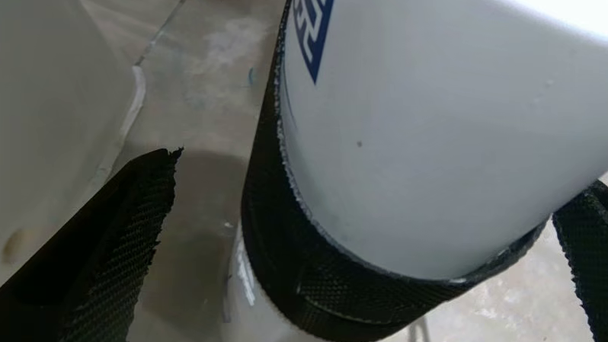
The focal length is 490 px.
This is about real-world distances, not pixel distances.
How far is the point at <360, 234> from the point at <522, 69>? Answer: ~38 mm
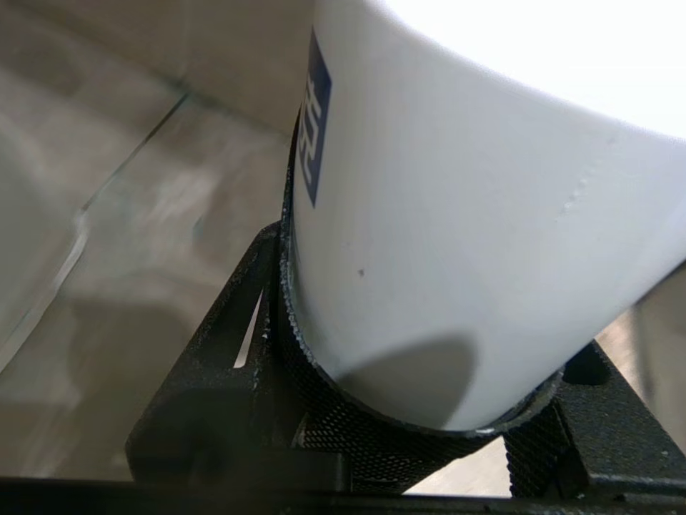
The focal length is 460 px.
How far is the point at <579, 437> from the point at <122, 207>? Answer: ~317 mm
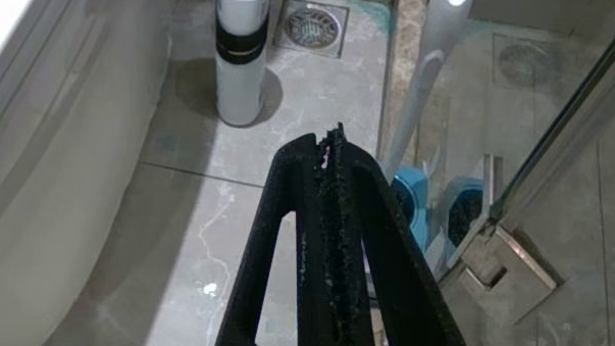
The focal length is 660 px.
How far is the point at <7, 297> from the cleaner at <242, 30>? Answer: ~374 mm
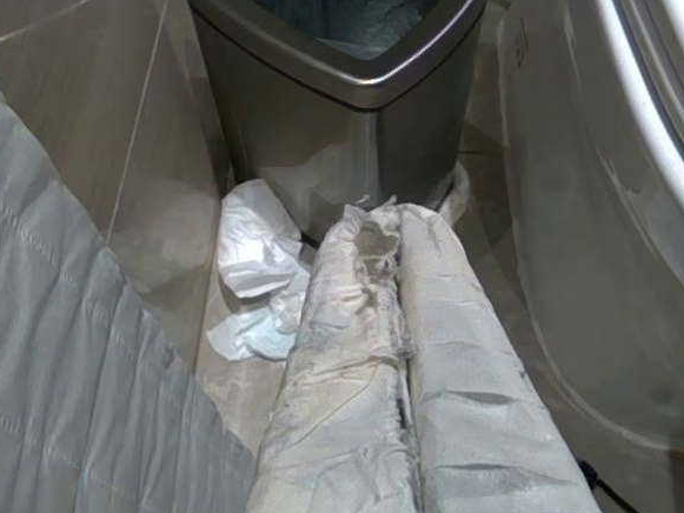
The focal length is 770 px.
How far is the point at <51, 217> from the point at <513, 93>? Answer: ~724 mm
